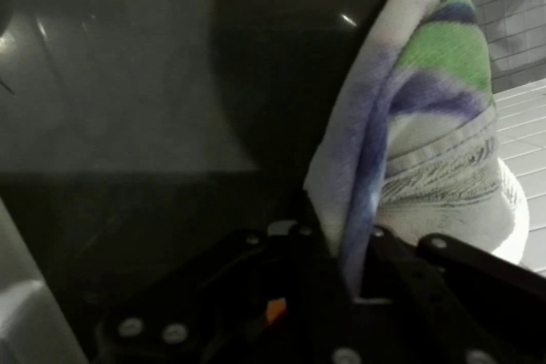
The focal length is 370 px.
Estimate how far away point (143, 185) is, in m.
0.175
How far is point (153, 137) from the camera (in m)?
0.168
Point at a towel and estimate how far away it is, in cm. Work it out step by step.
Location: (409, 174)
Endpoints: (310, 165), (495, 119)
Size in pixels = √((495 - 310)² + (165 - 119)²) = 191 px
Physical size ≈ 7.2 cm
Depth = focal length × physical size / size in pixels = 370 × 7.2 / 191 = 13.9 cm
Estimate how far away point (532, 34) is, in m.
1.005
